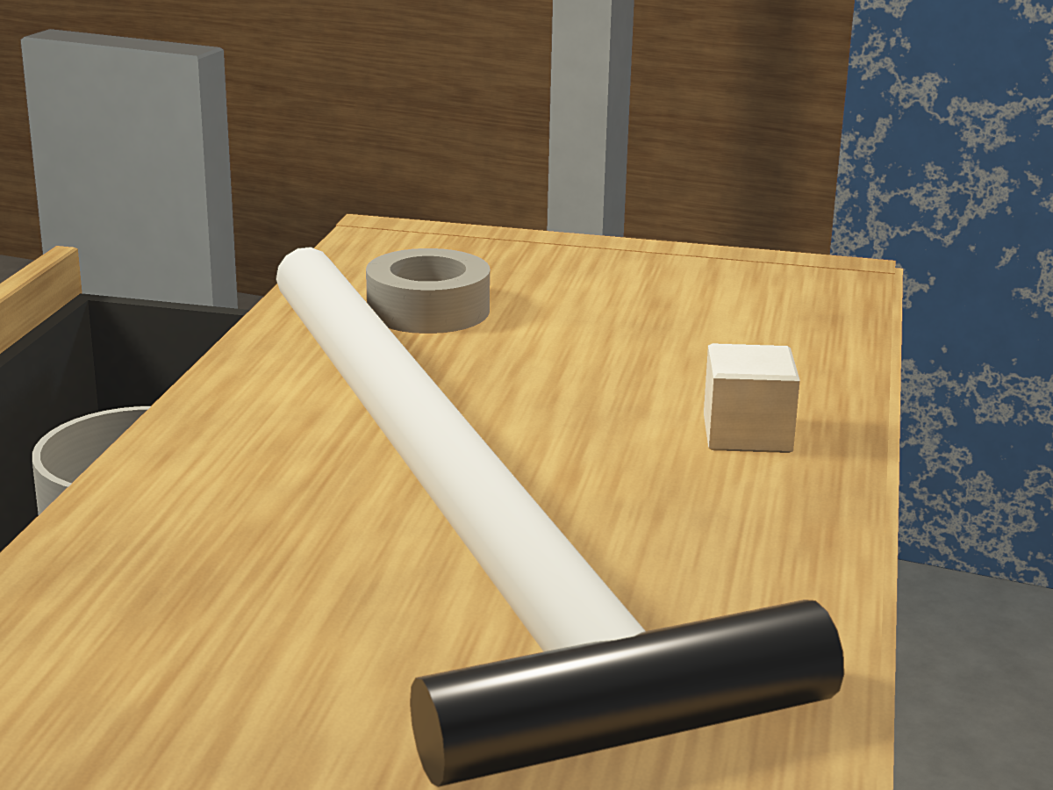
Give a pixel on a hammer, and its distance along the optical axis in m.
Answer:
(548, 591), 0.450 m

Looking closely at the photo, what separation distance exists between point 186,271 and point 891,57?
1208 mm

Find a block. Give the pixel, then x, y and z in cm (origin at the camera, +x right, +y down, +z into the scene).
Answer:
(751, 398), at (7.8, 0.1, 57.5)

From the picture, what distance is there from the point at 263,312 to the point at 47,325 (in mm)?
156

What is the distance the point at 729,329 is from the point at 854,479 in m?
0.140

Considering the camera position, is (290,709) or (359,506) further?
(359,506)

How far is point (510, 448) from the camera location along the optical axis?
0.583m

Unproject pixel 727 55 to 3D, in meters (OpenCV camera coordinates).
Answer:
(0.441, -0.743, 3.644)

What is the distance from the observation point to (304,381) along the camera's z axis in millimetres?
634

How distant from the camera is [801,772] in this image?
0.416 meters

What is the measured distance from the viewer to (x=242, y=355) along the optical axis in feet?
2.152

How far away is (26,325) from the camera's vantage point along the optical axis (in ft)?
2.586

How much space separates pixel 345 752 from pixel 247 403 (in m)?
0.221

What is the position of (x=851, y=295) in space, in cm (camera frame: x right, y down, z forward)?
(14.3, -4.4, 73.2)

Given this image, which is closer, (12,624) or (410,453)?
(12,624)

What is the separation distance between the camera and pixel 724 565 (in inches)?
20.12

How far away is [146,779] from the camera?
409mm

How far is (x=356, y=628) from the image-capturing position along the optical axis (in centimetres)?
47.4

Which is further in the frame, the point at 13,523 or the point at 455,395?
the point at 13,523
